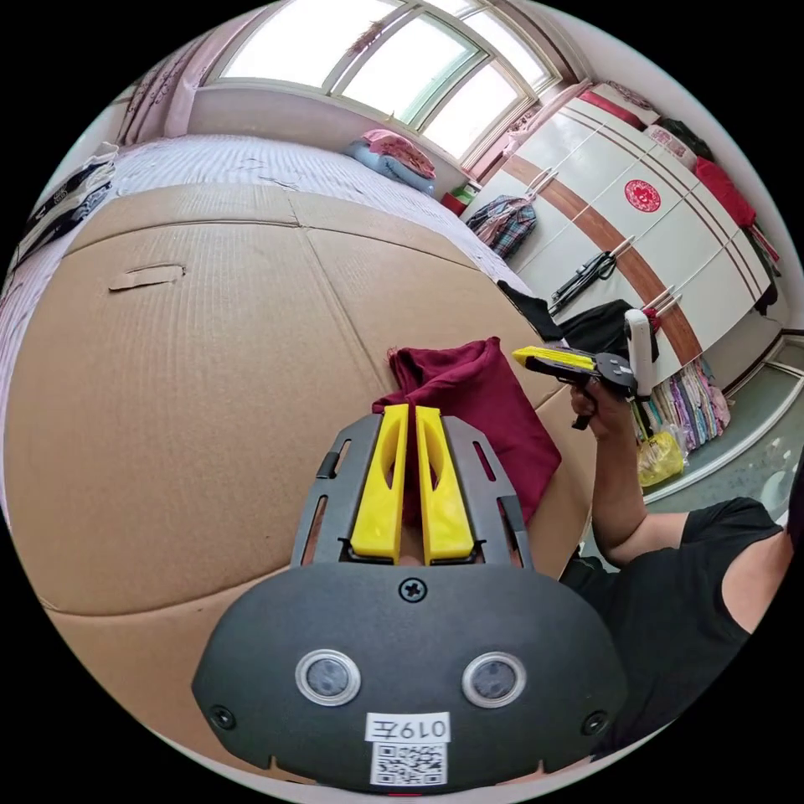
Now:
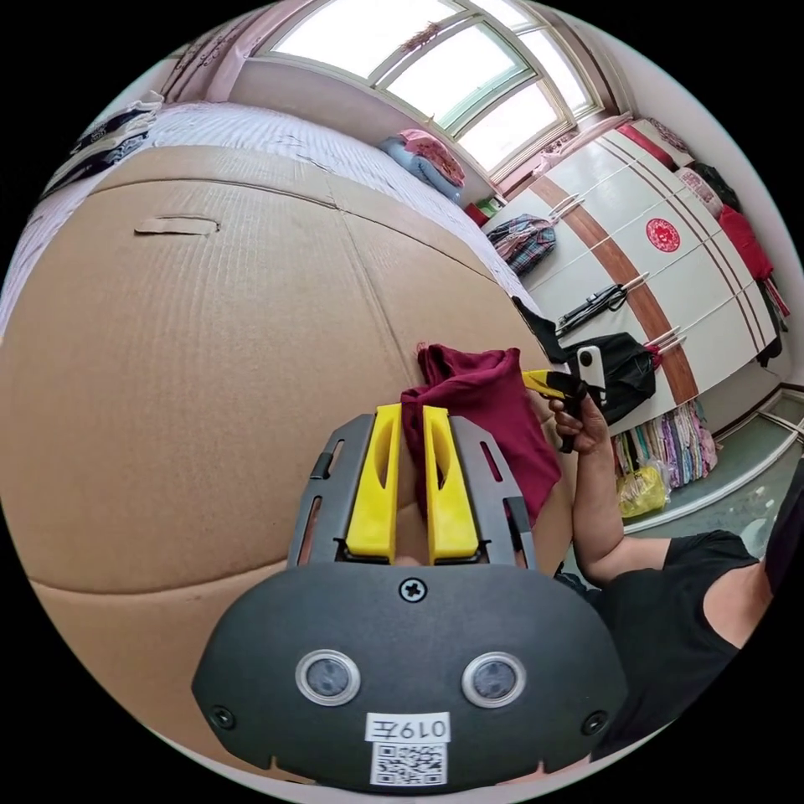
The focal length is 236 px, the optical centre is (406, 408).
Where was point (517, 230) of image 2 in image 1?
[496, 213]
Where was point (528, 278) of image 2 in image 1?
[514, 259]
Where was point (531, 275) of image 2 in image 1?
[517, 256]
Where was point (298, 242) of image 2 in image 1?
[261, 270]
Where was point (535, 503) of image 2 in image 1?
[534, 494]
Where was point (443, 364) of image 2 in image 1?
[414, 367]
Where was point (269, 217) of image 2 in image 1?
[231, 250]
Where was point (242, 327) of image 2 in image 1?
[213, 365]
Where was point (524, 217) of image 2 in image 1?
[501, 198]
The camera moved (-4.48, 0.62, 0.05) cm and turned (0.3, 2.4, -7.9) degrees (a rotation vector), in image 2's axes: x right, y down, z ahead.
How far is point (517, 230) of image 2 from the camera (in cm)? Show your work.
Same point in image 1: (496, 213)
Lens distortion: too large to triangulate
Estimated depth ≈ 199.6 cm
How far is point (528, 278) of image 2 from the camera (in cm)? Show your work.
Same point in image 1: (514, 259)
Lens distortion: too large to triangulate
Estimated depth ≈ 226.9 cm
